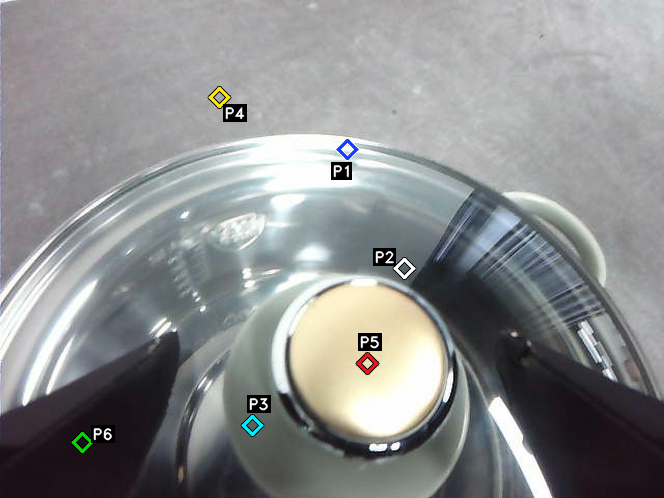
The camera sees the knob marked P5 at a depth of 11.5 cm.
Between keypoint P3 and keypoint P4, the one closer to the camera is keypoint P3.
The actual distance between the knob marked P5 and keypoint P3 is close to 3.6 cm.
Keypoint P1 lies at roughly 22.1 cm from the camera.
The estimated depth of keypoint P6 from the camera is 9.0 cm.
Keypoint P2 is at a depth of 22.9 cm.
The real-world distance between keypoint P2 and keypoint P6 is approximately 16.3 cm.
